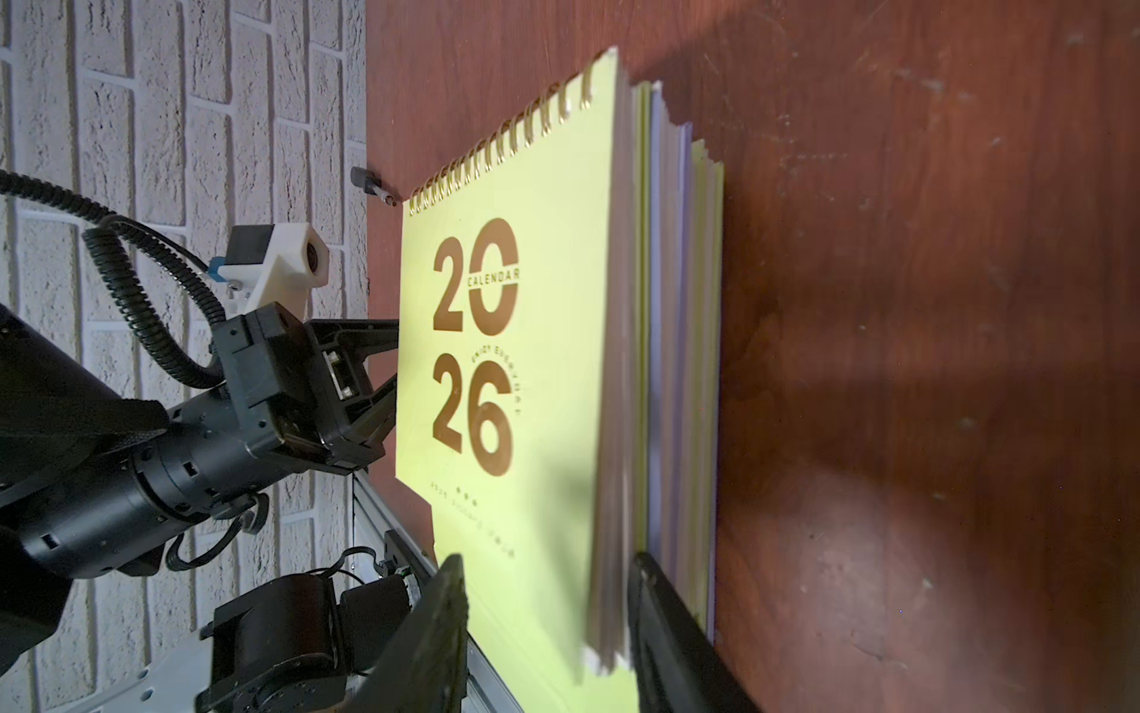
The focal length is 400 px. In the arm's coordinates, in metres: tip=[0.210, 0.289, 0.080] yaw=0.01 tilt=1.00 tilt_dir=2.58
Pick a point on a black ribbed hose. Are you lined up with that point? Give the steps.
Black ribbed hose: pixel (136, 310)
Going straight down, the gripper lands at: (565, 574)
Gap right in the picture ≈ -0.170 m
Gap up in the picture ≈ 0.066 m
Picture right, in the arm's axes = (cos(yaw), sin(yaw)) = (cos(0.01), sin(0.01)) = (1.000, 0.010)
Picture up, in the arm's axes = (-sin(yaw), cos(yaw)) = (-0.010, 1.000)
Move = gap right · picture right + gap up · picture up = -0.170 · (1.000, 0.010) + 0.066 · (-0.010, 1.000) = (-0.171, 0.064) m
New position = tip + move = (0.210, 0.289) + (-0.171, 0.064) = (0.039, 0.353) m
Distance to move = √((-0.171)² + 0.064²) = 0.183 m
Lined up (within 0.02 m)? 0.183 ≥ 0.02, so no
